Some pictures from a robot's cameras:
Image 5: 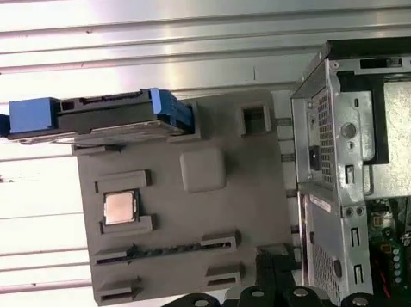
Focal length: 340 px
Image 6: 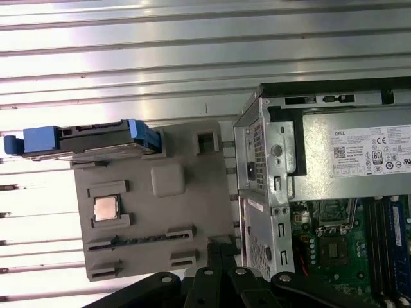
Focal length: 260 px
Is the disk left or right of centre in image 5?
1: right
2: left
2

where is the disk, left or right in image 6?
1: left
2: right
1

